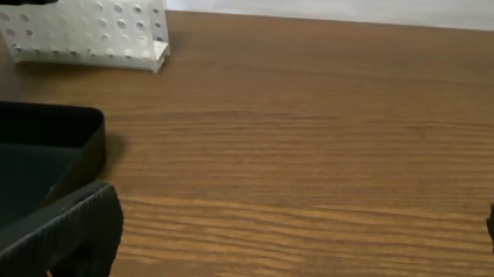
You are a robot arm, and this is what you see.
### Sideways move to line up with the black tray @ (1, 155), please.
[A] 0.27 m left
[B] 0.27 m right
A

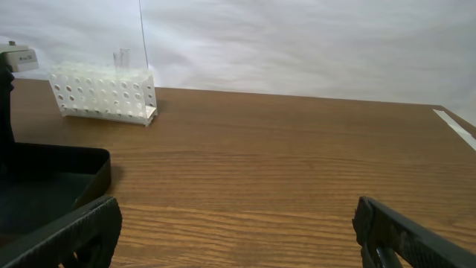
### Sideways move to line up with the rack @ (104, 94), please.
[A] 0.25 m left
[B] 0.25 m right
A

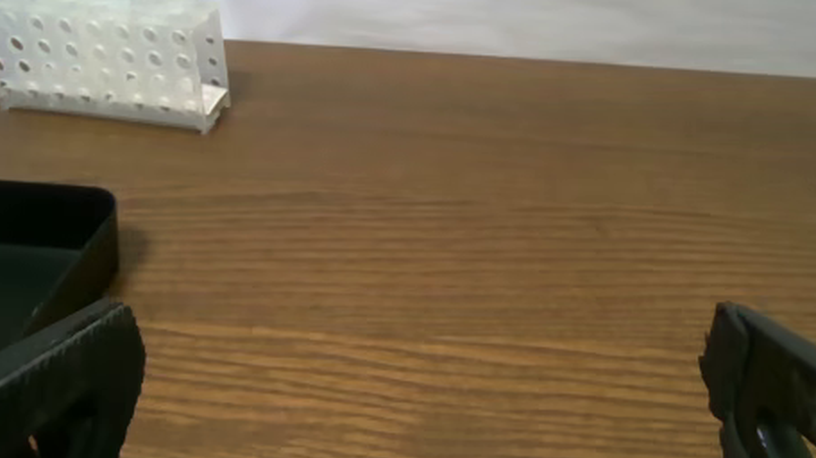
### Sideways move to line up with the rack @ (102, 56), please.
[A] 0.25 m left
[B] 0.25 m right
A

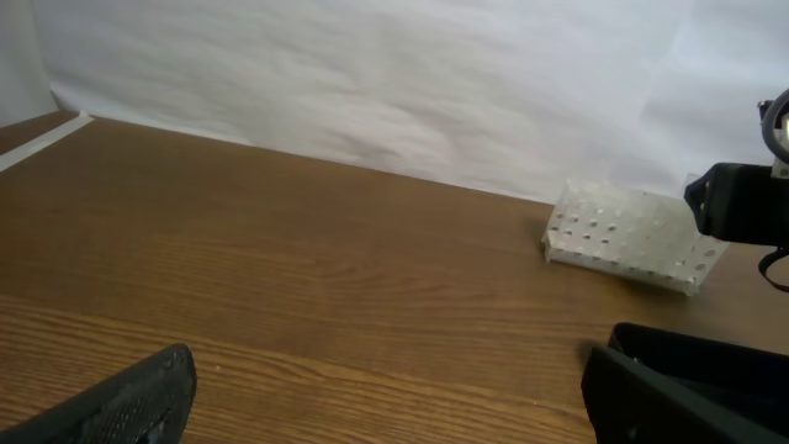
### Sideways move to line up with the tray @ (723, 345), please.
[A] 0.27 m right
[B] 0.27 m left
A

